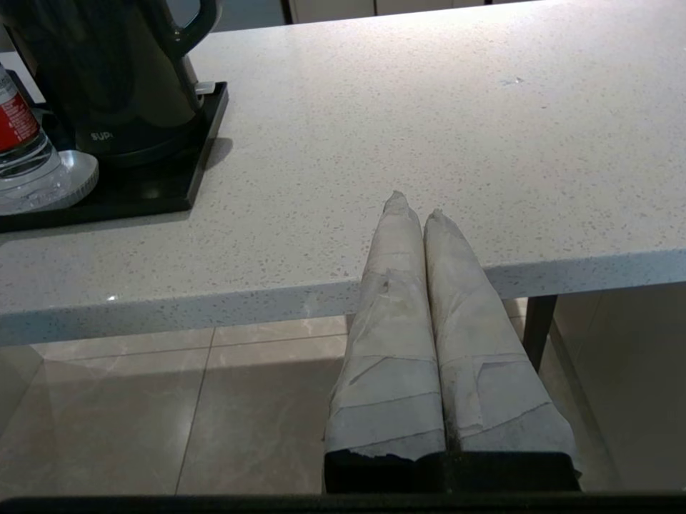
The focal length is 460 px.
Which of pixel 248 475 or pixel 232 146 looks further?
pixel 248 475

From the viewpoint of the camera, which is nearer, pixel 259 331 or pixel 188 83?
pixel 188 83

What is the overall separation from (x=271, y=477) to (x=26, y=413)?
27.30 inches

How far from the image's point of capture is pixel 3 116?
1.261 ft

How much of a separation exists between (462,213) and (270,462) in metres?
0.932

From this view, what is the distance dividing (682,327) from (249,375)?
99.9 centimetres

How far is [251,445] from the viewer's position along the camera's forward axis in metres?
1.123

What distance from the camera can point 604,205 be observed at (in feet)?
1.125

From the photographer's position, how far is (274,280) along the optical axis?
33.1cm

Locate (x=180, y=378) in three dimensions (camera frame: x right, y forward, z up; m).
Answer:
(-0.436, 1.283, -0.328)

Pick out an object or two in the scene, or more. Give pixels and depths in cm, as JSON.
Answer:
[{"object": "tray", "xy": [159, 193], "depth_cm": 43.2}]

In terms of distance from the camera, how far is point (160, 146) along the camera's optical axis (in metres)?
0.469

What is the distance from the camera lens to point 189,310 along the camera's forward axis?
0.339 m

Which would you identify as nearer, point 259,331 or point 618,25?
point 618,25

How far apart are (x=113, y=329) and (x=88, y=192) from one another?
0.147 metres

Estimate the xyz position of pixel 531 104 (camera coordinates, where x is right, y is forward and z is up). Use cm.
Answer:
(20.0, 47.2, 16.2)

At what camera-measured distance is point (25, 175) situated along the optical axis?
406 millimetres

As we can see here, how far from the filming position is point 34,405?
1274mm
